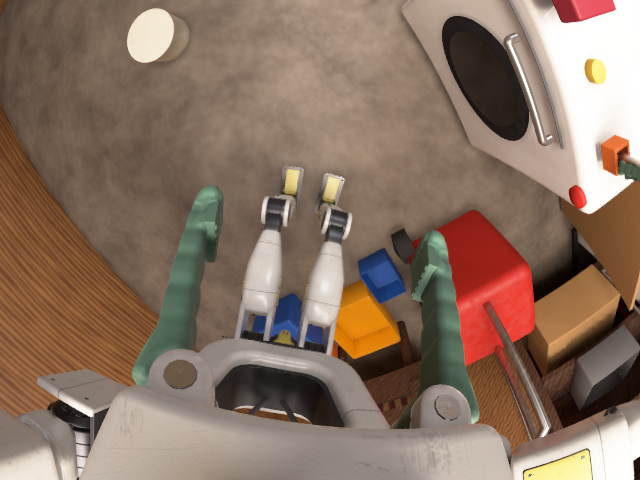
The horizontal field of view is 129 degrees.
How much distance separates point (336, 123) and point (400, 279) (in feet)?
2.98

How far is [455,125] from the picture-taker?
1221 millimetres

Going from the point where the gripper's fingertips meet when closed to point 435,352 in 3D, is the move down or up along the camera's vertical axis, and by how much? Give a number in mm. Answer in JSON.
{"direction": "down", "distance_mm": 50}

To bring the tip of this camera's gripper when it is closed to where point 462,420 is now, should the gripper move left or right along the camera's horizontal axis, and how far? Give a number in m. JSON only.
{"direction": "right", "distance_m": 0.040}

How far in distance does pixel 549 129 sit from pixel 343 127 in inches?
35.80

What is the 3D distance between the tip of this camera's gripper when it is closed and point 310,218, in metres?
1.34

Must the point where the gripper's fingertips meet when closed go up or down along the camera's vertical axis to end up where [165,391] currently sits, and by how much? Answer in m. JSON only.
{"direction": "down", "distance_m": 0.045}

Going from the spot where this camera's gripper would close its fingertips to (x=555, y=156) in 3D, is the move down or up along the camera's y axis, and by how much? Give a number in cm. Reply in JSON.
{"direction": "up", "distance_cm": 22.6}

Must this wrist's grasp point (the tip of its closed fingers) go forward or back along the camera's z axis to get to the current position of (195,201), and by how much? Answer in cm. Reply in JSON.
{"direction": "back", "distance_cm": 2.9}

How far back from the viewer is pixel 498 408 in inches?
56.66

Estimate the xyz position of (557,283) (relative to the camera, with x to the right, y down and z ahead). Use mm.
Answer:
(1919, 351, 1713)

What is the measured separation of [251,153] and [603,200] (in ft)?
4.72

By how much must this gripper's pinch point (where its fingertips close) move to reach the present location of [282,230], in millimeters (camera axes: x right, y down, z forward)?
(-208, -45, 1377)

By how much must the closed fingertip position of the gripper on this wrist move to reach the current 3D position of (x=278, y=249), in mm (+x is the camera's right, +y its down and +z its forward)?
(-126, 35, 666)

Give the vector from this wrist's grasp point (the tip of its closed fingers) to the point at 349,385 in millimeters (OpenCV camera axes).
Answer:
(57, 295, 333)

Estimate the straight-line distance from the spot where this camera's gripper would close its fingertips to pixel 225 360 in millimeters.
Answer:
459

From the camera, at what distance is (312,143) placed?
4.290ft

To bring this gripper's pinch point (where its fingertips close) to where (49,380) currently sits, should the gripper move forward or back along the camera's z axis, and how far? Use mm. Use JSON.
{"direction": "forward", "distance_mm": 48}

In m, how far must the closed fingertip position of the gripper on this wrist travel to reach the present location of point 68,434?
0.41

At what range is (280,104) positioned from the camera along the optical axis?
1.21m
